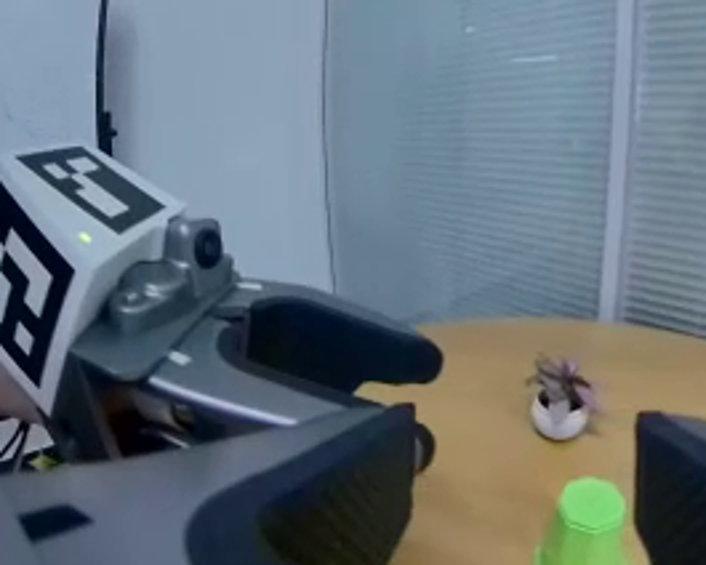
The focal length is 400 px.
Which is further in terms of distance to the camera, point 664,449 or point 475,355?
point 475,355

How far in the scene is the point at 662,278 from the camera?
0.558m

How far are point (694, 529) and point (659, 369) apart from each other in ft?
1.793

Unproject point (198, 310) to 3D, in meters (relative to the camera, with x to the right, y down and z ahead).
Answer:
(-0.066, 0.013, 0.184)

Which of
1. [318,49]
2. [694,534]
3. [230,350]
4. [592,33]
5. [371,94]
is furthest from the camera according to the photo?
[318,49]

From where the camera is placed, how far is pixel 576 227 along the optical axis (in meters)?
0.679

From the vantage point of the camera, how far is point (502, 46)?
28.34 inches

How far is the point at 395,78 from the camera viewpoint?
103.8 centimetres

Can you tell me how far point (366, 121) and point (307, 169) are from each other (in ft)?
1.090

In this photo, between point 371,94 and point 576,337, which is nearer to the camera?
point 576,337

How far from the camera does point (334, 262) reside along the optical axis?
155.8cm

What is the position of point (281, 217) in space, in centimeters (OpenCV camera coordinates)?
(-25.5, -22.1, 147.7)

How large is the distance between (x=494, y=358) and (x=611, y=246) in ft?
1.002

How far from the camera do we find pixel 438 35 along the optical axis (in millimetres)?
869

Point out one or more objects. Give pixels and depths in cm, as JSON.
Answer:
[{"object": "light-green cup", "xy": [582, 542], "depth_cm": 23.0}]

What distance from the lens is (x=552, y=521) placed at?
0.259 m

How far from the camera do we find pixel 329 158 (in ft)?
4.686

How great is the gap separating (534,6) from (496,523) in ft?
2.804
